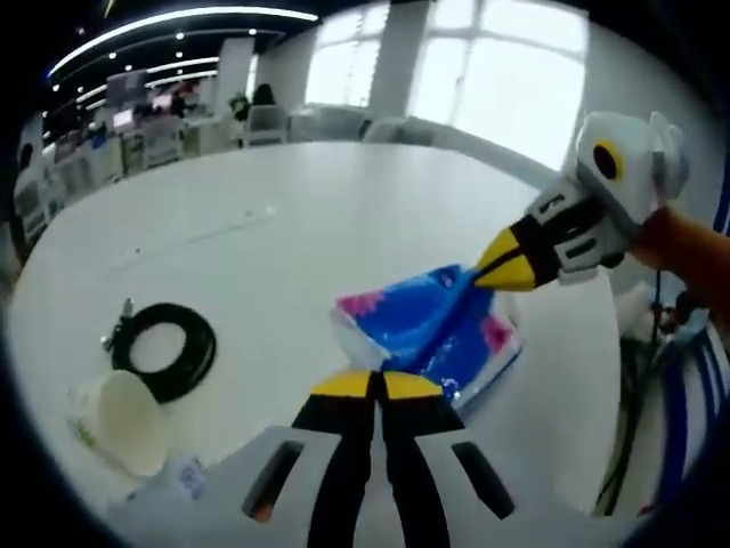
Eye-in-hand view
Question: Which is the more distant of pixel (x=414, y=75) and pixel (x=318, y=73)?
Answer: pixel (x=318, y=73)

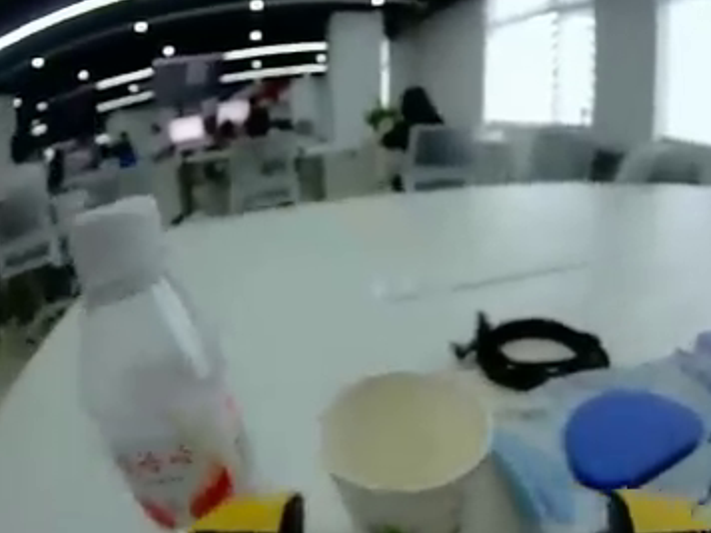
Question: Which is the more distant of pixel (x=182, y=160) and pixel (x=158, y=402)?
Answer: pixel (x=182, y=160)

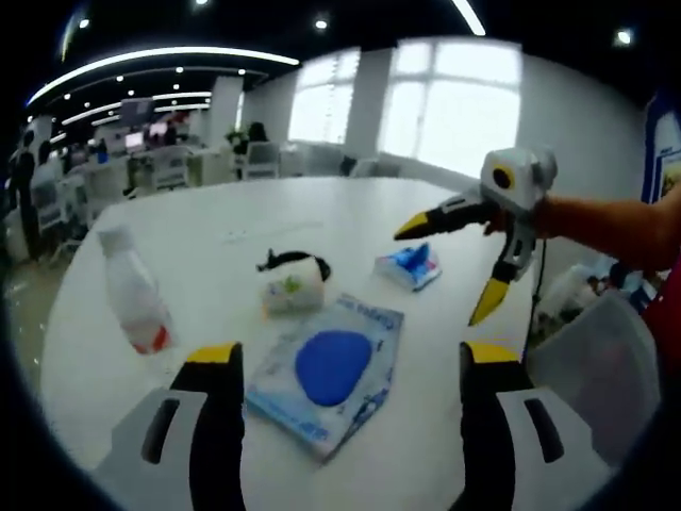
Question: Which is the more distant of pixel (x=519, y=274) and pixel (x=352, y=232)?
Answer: pixel (x=352, y=232)

